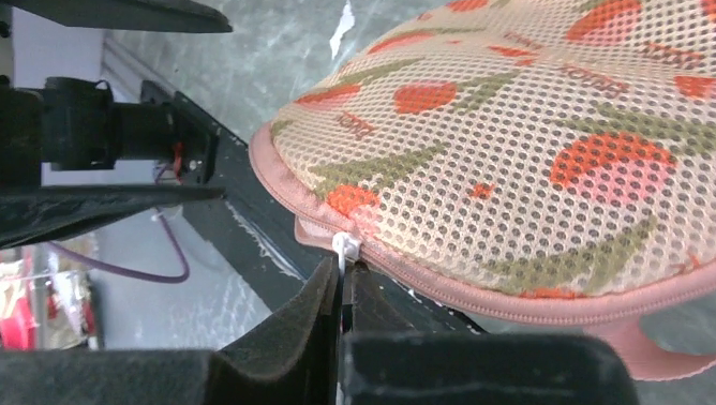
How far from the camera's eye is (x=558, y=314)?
11.0 cm

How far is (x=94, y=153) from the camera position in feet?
1.477

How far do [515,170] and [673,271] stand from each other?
0.044 meters

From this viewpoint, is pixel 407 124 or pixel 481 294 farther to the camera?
pixel 407 124

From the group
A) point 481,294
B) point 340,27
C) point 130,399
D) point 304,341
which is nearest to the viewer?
point 130,399

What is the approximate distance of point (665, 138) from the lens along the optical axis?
0.396 ft

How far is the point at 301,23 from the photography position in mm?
362

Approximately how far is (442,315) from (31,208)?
0.216m

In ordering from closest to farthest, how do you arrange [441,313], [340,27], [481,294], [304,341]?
[304,341] → [481,294] → [441,313] → [340,27]

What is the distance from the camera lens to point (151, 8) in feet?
0.504

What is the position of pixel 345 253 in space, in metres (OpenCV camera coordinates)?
(-0.004, 0.015, 0.135)

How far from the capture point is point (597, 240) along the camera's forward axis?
0.370 ft

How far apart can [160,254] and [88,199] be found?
488 millimetres

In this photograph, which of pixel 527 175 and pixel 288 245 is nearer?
pixel 527 175

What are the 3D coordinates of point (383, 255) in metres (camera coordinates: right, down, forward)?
(0.007, 0.015, 0.129)

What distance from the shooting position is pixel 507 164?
0.129 meters

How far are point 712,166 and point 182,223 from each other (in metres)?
0.523

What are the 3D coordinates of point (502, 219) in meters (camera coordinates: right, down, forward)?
(0.037, 0.004, 0.120)

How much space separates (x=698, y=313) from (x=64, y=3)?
0.855 ft

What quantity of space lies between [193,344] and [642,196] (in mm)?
530

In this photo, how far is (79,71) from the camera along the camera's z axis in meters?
0.718

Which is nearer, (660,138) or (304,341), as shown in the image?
(304,341)

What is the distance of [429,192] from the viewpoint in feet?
0.421
